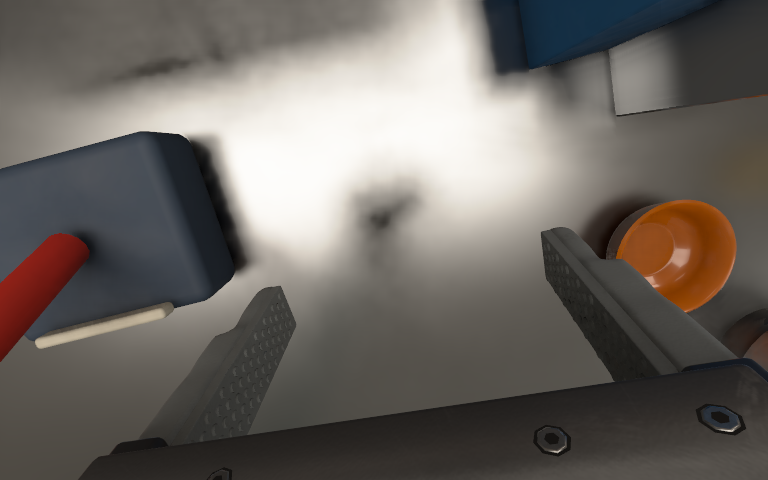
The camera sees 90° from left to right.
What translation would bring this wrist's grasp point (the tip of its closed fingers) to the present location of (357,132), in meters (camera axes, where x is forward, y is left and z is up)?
(0.148, 0.031, 0.099)

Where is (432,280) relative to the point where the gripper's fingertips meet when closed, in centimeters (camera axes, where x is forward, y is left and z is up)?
(17.6, -3.1, -1.8)

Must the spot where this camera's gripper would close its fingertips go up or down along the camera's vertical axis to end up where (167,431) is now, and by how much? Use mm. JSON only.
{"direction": "down", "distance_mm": 29}

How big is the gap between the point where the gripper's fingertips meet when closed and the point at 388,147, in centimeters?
17.5

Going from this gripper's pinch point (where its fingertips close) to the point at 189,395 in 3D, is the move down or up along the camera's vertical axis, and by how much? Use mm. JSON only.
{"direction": "down", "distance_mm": 25}

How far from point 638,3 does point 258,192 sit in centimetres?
26.1

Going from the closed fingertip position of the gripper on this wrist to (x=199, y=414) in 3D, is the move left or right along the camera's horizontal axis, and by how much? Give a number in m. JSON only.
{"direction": "left", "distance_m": 0.056}

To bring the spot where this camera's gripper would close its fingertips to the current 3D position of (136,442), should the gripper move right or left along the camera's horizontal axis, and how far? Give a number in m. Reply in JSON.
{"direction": "left", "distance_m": 0.066}

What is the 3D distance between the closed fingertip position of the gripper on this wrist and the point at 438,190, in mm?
172

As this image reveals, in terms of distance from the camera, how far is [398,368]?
1.134 feet

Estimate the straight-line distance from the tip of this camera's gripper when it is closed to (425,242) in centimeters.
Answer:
17.1

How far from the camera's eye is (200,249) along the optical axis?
26.7 centimetres

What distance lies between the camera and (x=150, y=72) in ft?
0.94

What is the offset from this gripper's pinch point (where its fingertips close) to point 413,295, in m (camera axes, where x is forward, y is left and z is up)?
(0.179, -0.015, -0.031)

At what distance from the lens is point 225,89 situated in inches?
11.46

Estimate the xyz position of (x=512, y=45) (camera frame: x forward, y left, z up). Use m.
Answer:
(0.288, -0.095, 0.145)

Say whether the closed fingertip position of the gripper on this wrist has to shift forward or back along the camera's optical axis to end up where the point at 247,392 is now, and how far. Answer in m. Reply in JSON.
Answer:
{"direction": "back", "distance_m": 0.035}

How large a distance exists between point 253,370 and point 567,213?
0.28 metres

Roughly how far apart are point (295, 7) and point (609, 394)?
309 mm

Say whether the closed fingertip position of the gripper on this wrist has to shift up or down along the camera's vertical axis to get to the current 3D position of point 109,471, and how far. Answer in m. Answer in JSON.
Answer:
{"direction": "down", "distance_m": 0.025}
